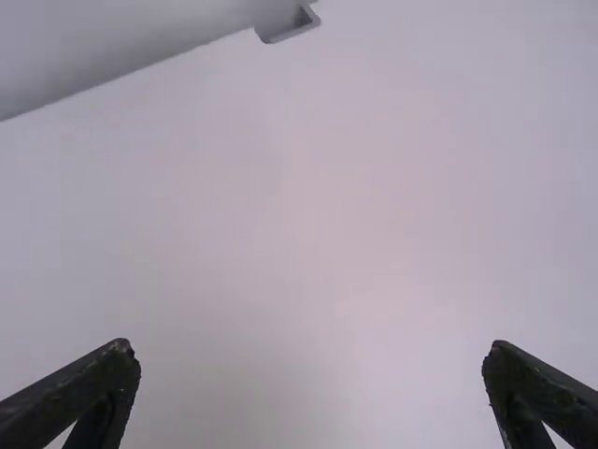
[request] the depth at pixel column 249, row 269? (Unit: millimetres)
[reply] 279 millimetres
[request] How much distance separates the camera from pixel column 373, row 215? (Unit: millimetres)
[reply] 300 millimetres
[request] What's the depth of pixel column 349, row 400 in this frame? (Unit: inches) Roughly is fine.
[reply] 10 inches
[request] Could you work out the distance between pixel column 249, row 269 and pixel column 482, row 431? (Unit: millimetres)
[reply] 199 millimetres
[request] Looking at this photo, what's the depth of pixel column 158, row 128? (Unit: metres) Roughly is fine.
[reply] 0.32 metres
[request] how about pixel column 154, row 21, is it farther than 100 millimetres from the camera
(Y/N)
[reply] Y
